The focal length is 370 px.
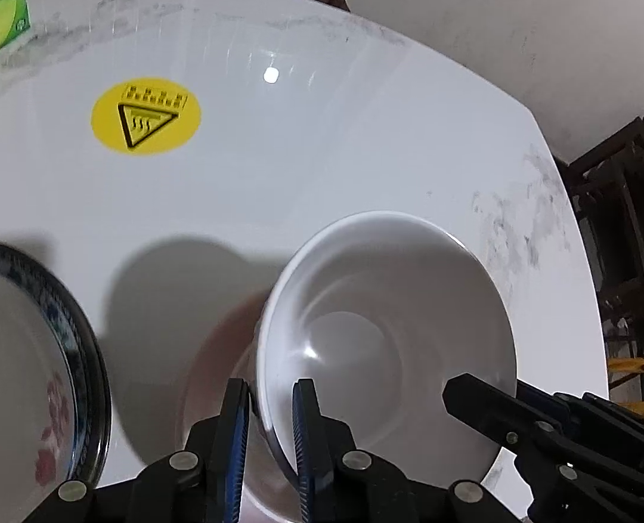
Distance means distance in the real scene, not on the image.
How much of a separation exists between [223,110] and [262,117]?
37 millimetres

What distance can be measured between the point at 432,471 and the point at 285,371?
82mm

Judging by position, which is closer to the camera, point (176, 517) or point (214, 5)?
point (176, 517)

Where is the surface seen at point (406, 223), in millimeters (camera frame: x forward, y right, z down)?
(143, 34, -15)

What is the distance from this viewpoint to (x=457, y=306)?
0.528 feet

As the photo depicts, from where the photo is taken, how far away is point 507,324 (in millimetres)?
146

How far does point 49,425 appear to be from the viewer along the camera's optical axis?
14.9cm

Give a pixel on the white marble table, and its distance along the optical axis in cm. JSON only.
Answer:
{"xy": [334, 160], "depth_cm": 34.0}

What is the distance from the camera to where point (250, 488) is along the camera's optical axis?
137 millimetres

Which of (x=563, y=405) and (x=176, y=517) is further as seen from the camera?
(x=563, y=405)

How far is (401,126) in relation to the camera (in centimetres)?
41.1

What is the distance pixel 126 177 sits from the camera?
247mm

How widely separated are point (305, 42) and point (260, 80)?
4.78 inches

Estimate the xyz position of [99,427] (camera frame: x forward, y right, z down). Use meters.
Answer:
(0.158, -0.120, 0.089)

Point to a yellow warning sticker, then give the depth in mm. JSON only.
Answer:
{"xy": [146, 116], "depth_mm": 275}

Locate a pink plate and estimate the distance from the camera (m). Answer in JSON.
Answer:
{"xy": [209, 368], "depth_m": 0.146}

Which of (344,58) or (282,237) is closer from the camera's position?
(282,237)

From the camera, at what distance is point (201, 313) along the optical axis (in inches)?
9.23

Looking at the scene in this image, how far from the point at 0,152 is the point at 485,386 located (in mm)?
365

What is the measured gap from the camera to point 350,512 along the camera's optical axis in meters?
0.063
